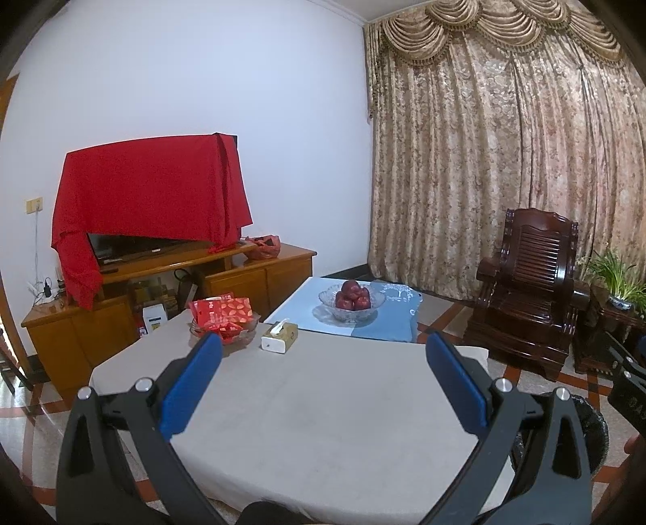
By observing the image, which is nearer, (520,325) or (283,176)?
(520,325)

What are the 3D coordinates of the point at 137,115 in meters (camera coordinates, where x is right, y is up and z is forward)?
(-1.251, 0.996, 1.059)

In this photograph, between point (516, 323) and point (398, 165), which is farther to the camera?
point (398, 165)

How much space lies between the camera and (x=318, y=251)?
2476 millimetres

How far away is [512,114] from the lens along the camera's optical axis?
1442 millimetres

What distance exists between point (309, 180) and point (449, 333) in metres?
1.808

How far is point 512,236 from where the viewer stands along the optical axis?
1.633 meters

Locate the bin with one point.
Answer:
(594, 428)

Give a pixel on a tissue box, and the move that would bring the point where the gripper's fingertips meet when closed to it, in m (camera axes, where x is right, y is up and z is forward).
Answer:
(280, 337), offset (-0.147, -0.201, 0.647)

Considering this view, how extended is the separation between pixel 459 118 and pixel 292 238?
207.9 cm

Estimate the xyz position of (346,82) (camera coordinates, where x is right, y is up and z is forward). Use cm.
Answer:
(24.5, 207.5, 225.6)

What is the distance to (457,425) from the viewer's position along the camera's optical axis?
44.7 centimetres

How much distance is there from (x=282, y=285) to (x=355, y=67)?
2.702m

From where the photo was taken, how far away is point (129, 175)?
985 millimetres

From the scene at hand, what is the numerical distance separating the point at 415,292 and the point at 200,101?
1.961 meters

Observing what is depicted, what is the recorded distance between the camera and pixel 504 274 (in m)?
1.649

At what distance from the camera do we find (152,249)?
1206 mm

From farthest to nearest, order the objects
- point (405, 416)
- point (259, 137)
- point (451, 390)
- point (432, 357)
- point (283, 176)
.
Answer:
1. point (283, 176)
2. point (259, 137)
3. point (405, 416)
4. point (432, 357)
5. point (451, 390)

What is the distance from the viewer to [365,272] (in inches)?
118.99

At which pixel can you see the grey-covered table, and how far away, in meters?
[323,404], 0.568 meters
